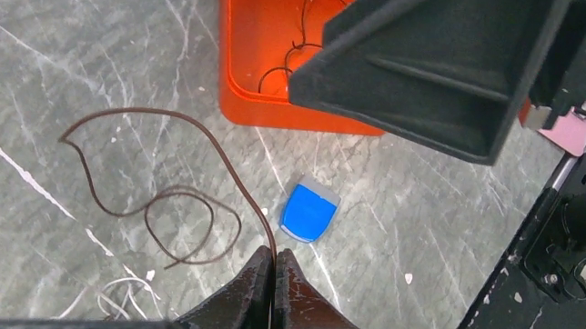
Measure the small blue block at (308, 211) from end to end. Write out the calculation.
True size ~ 5.6 cm
Opposite edges: (293, 237), (323, 186)
Size in pixels = sqrt((323 - 293)**2 + (237 - 186)**2) = 59 px
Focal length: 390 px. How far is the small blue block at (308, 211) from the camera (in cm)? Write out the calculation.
Distance from the camera = focal length * true size / size in pixels = 390 * 5.6 / 59 = 37.0 cm
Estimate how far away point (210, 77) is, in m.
0.38
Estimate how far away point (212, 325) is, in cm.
7.6
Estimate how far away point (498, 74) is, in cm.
12.6
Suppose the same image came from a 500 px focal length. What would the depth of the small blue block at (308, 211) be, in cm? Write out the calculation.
Distance from the camera = focal length * true size / size in pixels = 500 * 5.6 / 59 = 47.5 cm
